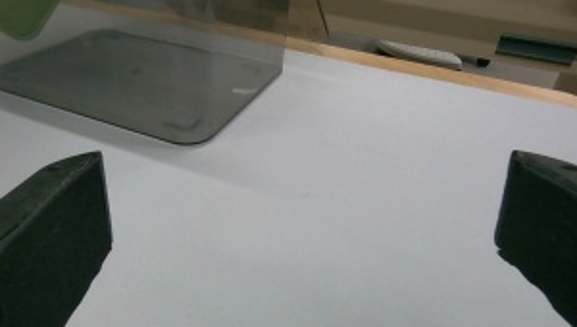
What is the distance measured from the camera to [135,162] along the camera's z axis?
0.26 meters

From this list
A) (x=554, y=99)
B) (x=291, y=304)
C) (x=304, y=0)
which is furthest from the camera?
(x=554, y=99)

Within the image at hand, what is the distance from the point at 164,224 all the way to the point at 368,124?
0.578 ft

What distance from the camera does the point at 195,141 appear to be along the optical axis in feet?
0.90

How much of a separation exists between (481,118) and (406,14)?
1.12 meters

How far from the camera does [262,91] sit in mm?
353

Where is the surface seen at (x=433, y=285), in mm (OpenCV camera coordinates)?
(67, 57, 201)

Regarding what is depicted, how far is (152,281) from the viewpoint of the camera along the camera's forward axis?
0.19 m

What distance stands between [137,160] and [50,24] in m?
0.11

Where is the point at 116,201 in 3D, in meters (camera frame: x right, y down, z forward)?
(-0.096, 0.021, 0.227)

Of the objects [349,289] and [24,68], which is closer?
[349,289]

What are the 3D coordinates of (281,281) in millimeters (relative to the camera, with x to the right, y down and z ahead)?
(-3, 54, 194)

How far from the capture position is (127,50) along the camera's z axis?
24.6 cm

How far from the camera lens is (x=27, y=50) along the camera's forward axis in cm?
27.7

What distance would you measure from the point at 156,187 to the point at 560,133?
1.008 ft

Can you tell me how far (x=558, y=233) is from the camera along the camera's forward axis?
0.08 m

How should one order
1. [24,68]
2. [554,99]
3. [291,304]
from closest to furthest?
[291,304] → [24,68] → [554,99]

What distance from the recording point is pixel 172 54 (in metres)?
0.24

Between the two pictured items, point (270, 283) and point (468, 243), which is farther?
point (468, 243)

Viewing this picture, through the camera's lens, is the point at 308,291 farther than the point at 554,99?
No

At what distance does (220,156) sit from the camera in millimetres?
270

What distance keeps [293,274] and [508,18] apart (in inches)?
52.24

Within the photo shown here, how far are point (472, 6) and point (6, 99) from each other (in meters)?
1.30
